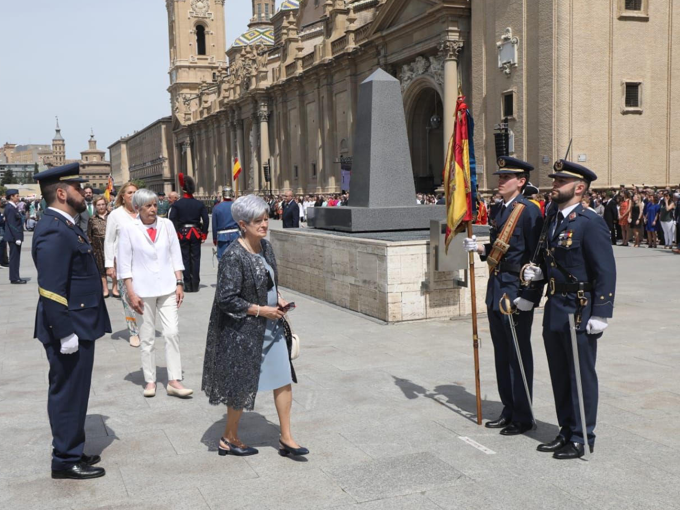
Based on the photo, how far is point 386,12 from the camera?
36333 mm

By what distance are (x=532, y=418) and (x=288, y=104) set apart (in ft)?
164

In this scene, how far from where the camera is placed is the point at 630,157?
27.7 metres

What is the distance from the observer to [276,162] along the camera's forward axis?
5598 cm

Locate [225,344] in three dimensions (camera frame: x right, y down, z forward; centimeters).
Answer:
(-77, 60, 500)

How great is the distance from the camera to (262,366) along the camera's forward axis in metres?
5.02

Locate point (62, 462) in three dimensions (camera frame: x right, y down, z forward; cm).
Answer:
(-179, 134, 479)

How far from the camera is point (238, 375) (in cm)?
495

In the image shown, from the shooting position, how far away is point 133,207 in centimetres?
732

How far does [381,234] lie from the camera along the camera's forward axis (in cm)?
1147

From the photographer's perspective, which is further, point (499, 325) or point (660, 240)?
point (660, 240)

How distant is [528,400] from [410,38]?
31.4m

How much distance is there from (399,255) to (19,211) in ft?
35.2

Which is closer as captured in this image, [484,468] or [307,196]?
[484,468]

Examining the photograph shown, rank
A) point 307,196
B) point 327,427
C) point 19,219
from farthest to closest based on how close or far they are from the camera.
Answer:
point 307,196, point 19,219, point 327,427

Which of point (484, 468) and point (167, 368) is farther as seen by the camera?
point (167, 368)

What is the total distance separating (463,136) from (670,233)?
57.1ft

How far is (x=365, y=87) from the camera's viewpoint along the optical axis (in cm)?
1217

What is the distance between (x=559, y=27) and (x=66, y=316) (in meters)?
24.8

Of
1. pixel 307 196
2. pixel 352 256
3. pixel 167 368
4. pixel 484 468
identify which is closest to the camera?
pixel 484 468

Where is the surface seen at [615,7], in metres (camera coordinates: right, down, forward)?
(9.81, -8.82, 26.95)

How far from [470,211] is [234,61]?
7596 centimetres

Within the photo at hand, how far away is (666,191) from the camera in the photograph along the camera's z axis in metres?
23.6
